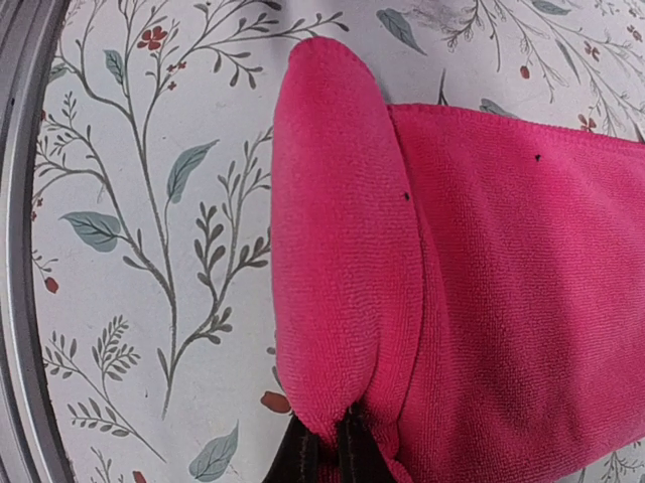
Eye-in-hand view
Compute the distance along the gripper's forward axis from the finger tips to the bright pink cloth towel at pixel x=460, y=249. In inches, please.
Roughly 1.3 inches

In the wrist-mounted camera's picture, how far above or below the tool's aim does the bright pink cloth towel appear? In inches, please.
1.5 inches up

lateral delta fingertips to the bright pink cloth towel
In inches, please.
1.7 inches right

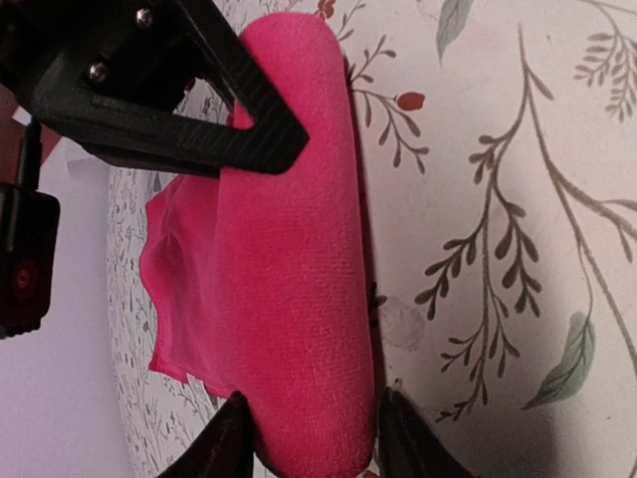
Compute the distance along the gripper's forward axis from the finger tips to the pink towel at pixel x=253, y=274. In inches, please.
Roughly 0.6 inches

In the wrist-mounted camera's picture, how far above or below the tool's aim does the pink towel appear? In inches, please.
1.5 inches up

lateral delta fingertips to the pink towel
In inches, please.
0.7 inches left

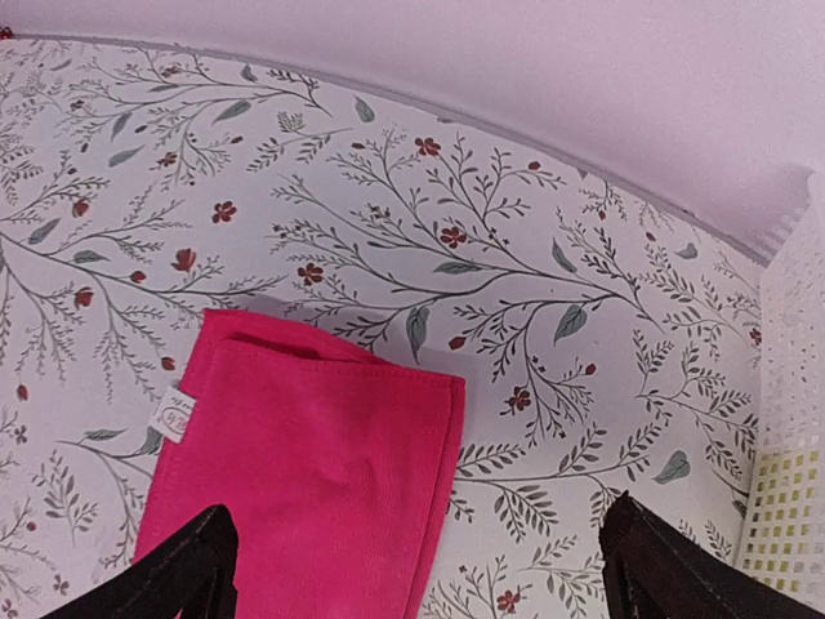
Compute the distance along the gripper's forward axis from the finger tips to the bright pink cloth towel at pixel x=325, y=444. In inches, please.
Roughly 3.5 inches

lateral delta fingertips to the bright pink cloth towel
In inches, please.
1.7 inches left

